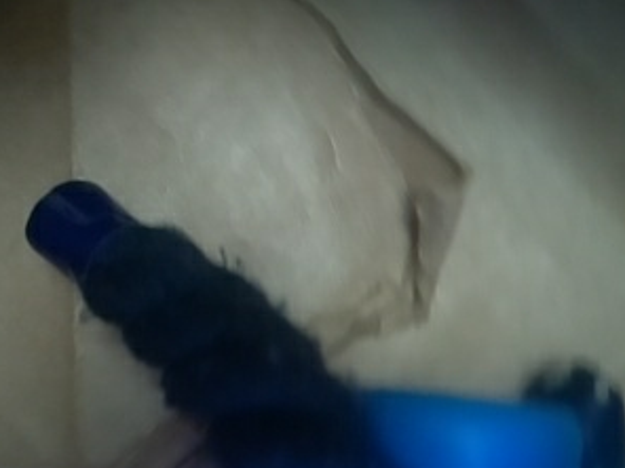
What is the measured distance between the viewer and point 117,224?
102 mm

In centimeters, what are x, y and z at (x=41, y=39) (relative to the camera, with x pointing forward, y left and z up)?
(10.7, 4.1, 3.0)

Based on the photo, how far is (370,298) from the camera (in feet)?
0.35

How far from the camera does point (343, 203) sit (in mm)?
106

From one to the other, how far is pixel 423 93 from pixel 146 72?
0.135ft

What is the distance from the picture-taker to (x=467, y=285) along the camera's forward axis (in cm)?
10.6

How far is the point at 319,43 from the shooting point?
108 millimetres

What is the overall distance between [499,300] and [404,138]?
2.8cm

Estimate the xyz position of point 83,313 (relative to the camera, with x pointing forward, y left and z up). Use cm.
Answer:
(10.4, 3.5, -1.2)

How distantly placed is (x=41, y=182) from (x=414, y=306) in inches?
2.34

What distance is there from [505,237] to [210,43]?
5.3cm

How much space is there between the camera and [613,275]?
0.348ft

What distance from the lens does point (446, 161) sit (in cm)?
10.7

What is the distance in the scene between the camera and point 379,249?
106 mm

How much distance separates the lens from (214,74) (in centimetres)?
10.7

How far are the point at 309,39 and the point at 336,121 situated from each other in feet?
0.04

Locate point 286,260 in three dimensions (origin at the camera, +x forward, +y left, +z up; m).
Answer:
(0.105, 0.004, -0.004)

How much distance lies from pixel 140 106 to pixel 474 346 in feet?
0.20
